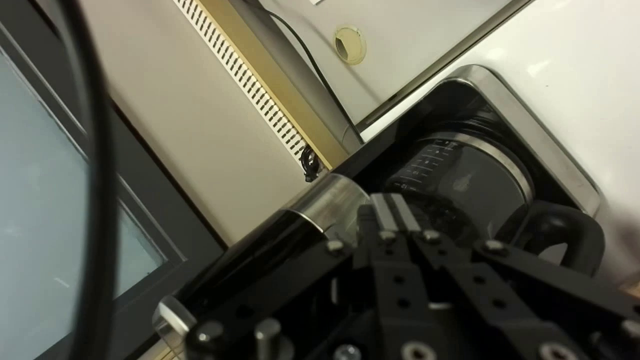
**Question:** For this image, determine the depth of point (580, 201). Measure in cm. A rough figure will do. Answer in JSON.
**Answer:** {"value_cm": 34}

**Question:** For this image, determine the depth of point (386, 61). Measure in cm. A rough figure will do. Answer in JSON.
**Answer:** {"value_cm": 64}

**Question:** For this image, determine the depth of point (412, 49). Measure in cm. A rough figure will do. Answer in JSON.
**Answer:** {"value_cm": 60}

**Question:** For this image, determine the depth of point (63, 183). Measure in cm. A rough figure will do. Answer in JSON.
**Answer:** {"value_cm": 54}

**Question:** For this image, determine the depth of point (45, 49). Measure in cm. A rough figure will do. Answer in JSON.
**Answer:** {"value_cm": 53}

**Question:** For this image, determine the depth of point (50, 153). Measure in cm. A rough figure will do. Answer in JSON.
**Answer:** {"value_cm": 54}

